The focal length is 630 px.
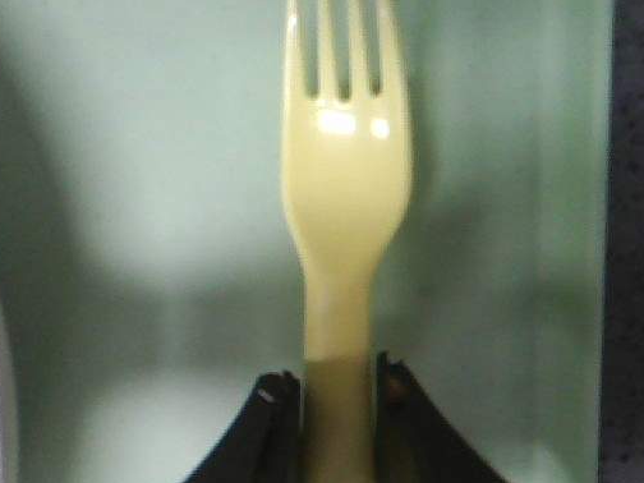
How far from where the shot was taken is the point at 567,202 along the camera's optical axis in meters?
0.128

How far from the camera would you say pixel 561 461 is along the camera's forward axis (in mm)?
138

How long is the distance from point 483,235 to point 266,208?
0.151 feet

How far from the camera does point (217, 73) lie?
0.425 ft

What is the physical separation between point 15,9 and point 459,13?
3.51 inches

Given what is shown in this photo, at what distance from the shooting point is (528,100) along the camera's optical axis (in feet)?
0.421

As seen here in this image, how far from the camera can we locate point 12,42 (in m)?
0.130

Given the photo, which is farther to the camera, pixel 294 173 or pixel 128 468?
pixel 128 468

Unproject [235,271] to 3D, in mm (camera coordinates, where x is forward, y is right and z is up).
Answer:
(135, -19, -6)

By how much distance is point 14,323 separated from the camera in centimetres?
13.8

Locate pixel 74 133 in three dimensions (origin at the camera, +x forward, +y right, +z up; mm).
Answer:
(132, -51, 22)

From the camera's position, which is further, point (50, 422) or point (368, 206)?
point (50, 422)

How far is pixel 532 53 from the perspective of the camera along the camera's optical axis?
127 mm

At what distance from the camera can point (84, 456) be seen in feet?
0.465

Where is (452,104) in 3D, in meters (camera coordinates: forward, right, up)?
(0.129, 0.027, 0.028)

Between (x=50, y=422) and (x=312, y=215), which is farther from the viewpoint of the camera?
(x=50, y=422)

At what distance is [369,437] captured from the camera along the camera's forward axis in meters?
0.113

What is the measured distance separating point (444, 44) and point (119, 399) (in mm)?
103

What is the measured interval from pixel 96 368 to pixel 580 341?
105 millimetres

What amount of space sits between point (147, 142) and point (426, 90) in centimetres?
5.9

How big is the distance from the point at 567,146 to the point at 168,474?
4.38 inches
